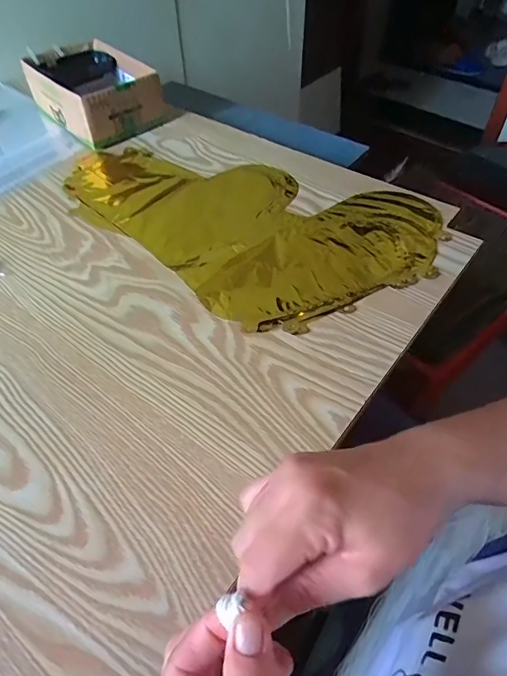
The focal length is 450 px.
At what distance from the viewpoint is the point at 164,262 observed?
1.581 feet

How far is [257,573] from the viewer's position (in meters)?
0.206

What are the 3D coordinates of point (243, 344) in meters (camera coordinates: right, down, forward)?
(-0.009, 0.006, 0.406)

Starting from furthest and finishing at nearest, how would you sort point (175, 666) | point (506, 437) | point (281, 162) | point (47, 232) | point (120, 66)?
point (120, 66)
point (281, 162)
point (47, 232)
point (506, 437)
point (175, 666)

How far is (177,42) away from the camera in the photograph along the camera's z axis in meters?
1.040

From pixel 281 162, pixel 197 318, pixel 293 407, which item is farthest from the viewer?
pixel 281 162

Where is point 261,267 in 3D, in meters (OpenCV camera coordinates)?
(0.008, -0.071, 0.457)

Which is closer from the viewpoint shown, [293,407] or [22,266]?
[293,407]

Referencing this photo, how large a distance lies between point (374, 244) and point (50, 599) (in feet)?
1.364

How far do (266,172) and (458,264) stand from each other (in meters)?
0.267

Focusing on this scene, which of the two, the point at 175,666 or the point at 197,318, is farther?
the point at 197,318

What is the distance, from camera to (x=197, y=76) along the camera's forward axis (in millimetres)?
1106

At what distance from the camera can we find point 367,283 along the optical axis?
443 millimetres

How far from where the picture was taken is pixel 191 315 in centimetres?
43.1

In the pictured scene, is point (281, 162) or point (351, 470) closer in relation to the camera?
point (351, 470)

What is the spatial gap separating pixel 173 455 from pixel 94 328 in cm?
15.9

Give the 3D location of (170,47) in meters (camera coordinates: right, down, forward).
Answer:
(-0.192, -0.676, 1.047)

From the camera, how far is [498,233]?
37.32 inches

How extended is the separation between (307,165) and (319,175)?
1.09 inches

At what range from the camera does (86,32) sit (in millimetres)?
1029

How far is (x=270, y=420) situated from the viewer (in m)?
0.354

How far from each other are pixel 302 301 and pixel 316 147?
14.53 inches

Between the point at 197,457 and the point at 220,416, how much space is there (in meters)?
0.038
